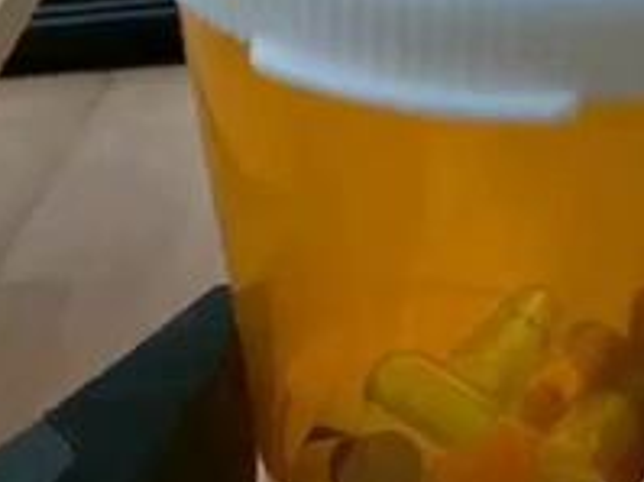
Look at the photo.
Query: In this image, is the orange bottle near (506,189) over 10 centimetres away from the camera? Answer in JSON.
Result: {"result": false}
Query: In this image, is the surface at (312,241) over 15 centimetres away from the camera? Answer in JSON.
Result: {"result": false}
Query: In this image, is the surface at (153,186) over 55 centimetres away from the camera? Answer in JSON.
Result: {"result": false}
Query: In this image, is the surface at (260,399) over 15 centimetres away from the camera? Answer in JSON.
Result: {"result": false}
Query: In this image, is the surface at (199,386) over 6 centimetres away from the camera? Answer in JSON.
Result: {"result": true}
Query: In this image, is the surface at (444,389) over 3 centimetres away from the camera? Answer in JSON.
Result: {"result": true}
